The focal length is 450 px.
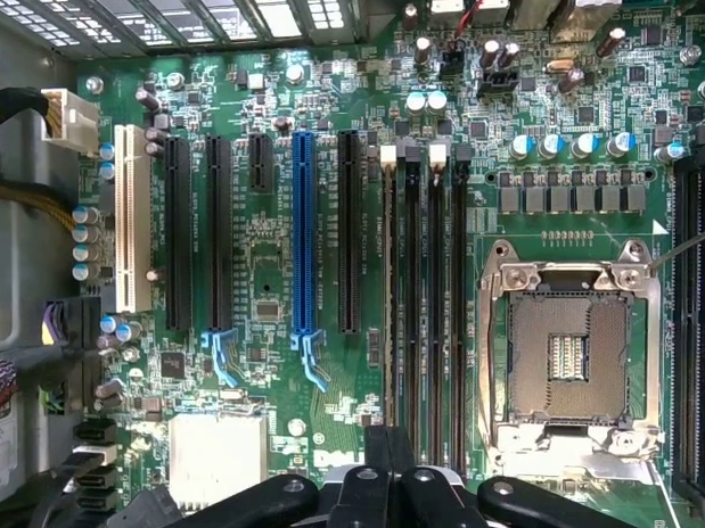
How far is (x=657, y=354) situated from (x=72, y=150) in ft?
0.947

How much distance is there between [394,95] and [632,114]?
104mm

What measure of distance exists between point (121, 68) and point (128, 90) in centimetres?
1.1

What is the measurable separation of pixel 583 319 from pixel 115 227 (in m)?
0.213

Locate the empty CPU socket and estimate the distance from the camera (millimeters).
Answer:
[564,354], 197 millimeters

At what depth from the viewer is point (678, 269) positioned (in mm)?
190

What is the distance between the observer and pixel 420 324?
202 mm

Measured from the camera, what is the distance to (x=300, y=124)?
210 mm

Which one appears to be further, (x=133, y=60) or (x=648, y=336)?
(x=133, y=60)

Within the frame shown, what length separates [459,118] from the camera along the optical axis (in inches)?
7.97

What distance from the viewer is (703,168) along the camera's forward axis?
0.596 ft

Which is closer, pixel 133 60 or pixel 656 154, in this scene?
pixel 656 154

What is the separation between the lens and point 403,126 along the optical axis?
0.205 metres

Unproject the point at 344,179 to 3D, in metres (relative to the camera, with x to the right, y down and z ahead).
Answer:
(-0.004, -0.037, 0.199)

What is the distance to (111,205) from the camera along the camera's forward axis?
21.5 cm

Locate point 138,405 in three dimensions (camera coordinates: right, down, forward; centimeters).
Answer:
(-10.5, 7.0, 21.8)

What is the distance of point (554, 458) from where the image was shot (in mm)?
190
